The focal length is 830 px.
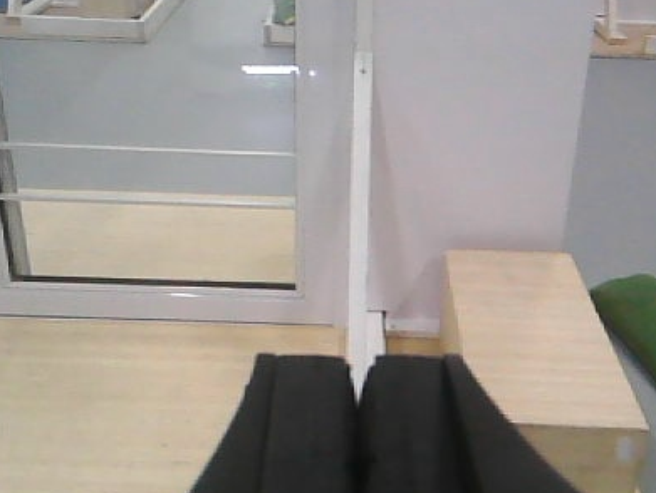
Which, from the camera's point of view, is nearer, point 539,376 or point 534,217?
point 539,376

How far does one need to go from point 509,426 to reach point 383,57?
137.1cm

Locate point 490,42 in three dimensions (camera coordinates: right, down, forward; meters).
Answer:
(0.280, -0.352, 1.406)

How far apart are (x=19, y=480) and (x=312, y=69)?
81.2 centimetres

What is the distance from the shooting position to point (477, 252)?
5.049 feet

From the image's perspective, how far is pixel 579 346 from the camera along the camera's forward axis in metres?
1.278

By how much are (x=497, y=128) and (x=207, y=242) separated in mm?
607

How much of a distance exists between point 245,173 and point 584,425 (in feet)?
2.506

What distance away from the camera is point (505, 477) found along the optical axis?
0.307ft

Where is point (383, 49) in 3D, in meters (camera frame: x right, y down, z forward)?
(0.096, -0.344, 1.423)

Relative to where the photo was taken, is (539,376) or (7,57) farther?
(7,57)

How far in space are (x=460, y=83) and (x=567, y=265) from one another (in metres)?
0.386

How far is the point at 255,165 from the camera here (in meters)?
1.551

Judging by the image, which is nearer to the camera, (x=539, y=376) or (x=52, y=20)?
(x=539, y=376)

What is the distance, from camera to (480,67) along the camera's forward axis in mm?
1425

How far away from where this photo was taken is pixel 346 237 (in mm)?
1589

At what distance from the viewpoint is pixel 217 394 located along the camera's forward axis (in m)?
1.501

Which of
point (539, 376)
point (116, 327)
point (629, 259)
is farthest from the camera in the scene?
point (629, 259)

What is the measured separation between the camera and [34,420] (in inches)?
56.88

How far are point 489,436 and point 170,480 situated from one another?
1.289 meters

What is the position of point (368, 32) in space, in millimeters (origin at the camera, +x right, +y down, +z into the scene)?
(69, -370, 1411)

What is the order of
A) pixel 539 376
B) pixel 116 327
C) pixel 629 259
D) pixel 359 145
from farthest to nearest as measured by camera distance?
pixel 629 259 > pixel 116 327 > pixel 359 145 > pixel 539 376

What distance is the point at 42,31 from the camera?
4.781ft
